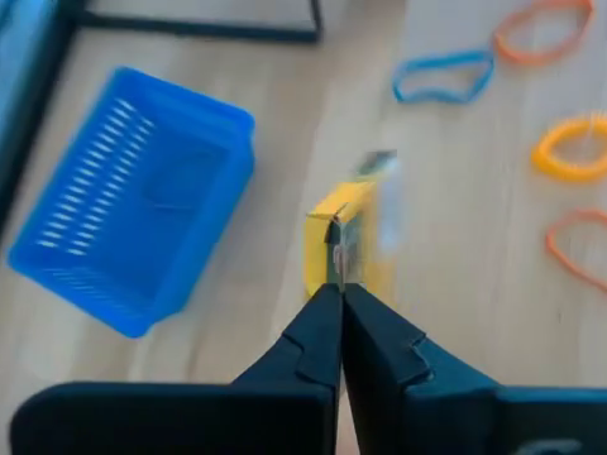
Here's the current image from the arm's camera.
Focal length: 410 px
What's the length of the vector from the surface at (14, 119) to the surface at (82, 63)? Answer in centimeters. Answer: Approx. 8 cm
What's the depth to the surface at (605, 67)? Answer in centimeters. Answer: Approx. 28 cm
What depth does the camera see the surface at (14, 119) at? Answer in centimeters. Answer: Approx. 34 cm
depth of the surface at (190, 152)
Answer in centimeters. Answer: Approx. 32 cm
